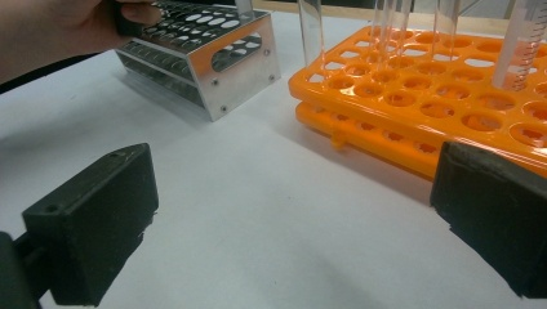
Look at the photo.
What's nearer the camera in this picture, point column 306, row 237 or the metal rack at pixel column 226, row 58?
Point column 306, row 237.
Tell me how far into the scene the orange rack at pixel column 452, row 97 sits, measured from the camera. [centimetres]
18 centimetres.
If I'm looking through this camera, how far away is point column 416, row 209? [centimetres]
17 centimetres.
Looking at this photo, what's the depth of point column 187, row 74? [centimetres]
28 centimetres.
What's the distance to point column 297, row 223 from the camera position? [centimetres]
18 centimetres.
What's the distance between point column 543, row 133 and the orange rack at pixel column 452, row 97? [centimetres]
5 centimetres.
